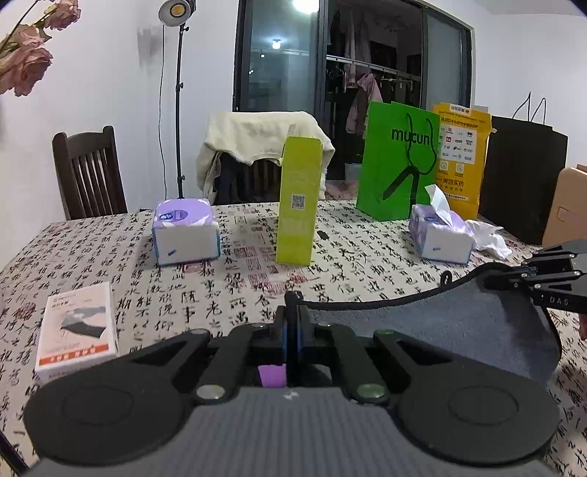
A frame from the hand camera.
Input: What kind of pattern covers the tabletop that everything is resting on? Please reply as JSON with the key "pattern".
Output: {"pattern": "small dark leaf-like or diamond-shaped marks on a pale background"}
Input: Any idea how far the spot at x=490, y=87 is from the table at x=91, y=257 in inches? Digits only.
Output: 141.8
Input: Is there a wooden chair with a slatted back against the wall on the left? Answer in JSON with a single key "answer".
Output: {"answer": "yes"}
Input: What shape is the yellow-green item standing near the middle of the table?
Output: It is a tall, narrow rectangular box.
